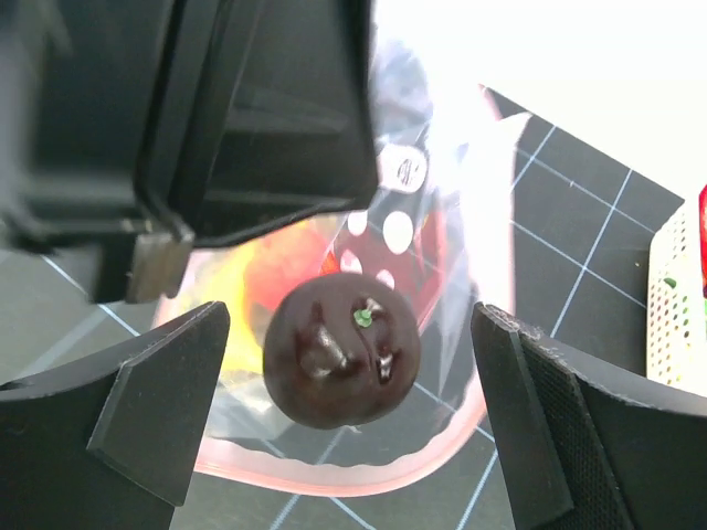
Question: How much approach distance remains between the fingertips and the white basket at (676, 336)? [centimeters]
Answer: 10.2 centimeters.

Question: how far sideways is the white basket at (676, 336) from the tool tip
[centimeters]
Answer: 27.0 centimeters right.

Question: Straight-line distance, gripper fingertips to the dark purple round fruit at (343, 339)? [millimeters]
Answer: 12 millimeters.

